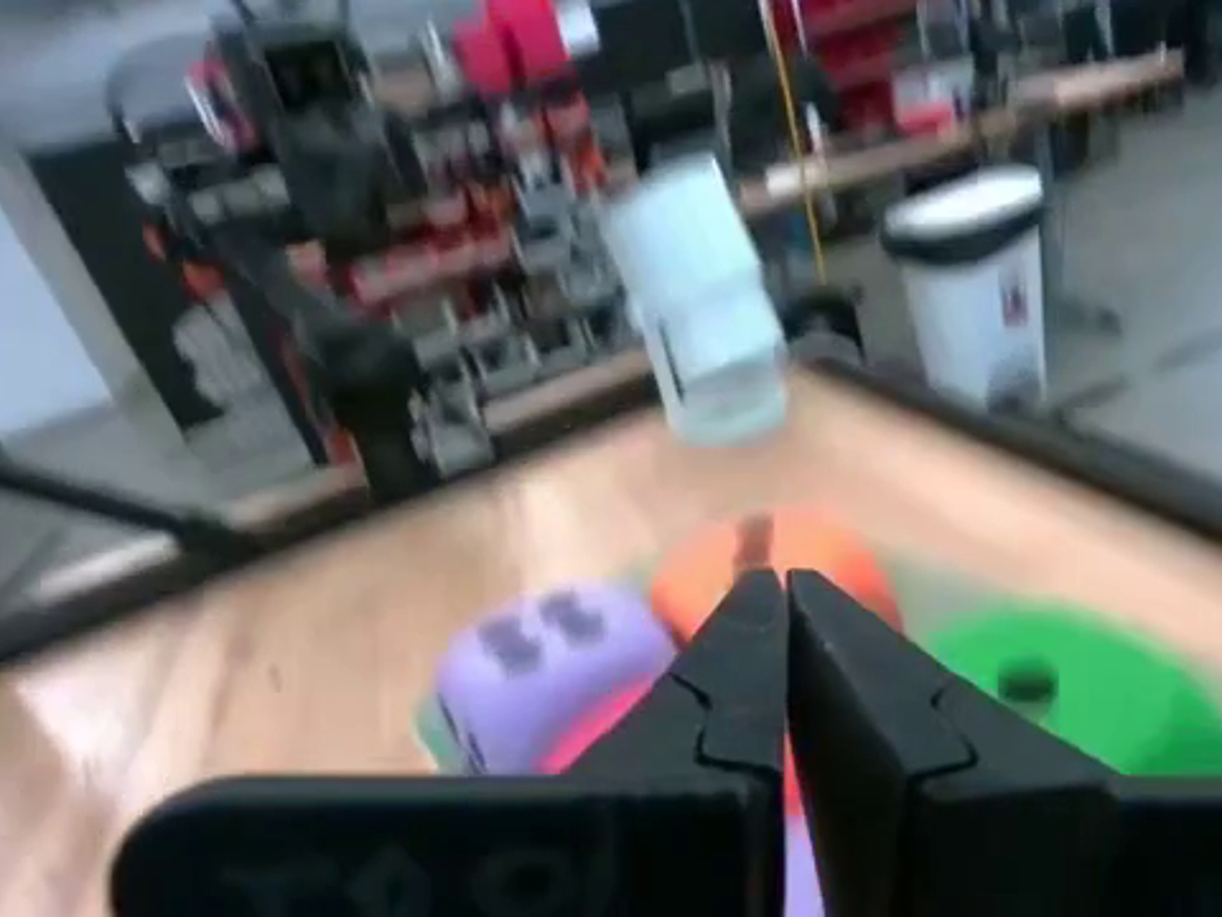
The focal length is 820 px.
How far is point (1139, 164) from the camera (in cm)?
429.4
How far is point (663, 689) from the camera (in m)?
0.071
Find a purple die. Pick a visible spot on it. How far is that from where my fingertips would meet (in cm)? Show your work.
Where the fingertips would meet: pixel (777, 606), depth ≈ 10.9 cm
Purple die: pixel (571, 645), depth ≈ 29.4 cm
Ahead = object depth - fingertip depth = 29.4 - 10.9 = 18.5 cm
Right of the fingertips ≈ -5.6 cm
Down from the fingertips ≈ 4.6 cm
Distance = √(ahead² + right² + down²) = √(18.5² + (-5.6)² + 4.6²) = 19.9 cm
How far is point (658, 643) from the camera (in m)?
0.299
